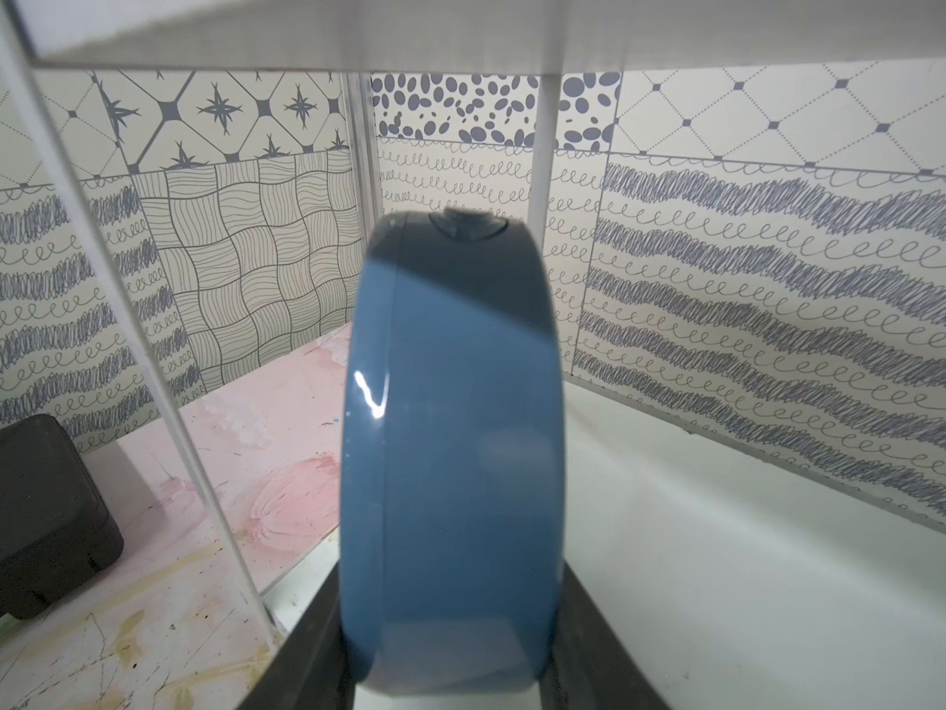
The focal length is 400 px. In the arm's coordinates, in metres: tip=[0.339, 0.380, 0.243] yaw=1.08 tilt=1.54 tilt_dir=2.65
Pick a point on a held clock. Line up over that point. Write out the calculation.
Held clock: at (458, 431)
Spot straight below the gripper: (444, 574)
Error right in the image: about 0.002 m
Error up in the image: about -0.008 m (measured parallel to the ground, though from here the point appears above the landing spot)
Image right, in the arm's axes = (cos(yaw), sin(yaw)) = (cos(1.08), sin(1.08)) = (0.471, 0.882)
Image up, in the arm's axes = (-sin(yaw), cos(yaw)) = (-0.882, 0.471)
Move = error right * image right + error up * image up = 0.002 * (0.471, 0.882) + (-0.008) * (-0.882, 0.471) = (0.008, -0.002) m
Goal = tip + move = (0.339, 0.380) + (0.008, -0.002) = (0.347, 0.378) m
Length of the move = sqrt(0.008^2 + (-0.002)^2) = 0.008 m
Lined up to begin with (within 0.02 m)? 0.008 < 0.02, so yes
